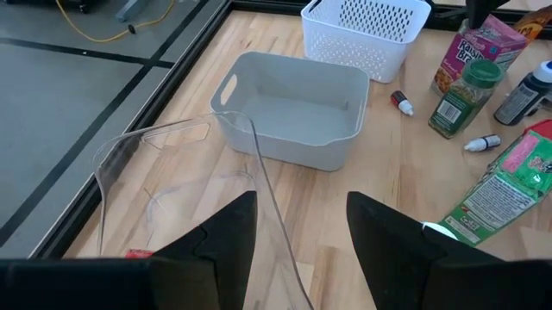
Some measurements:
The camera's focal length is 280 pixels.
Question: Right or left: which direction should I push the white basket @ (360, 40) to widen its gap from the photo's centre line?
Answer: right

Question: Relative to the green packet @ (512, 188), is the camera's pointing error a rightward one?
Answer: no

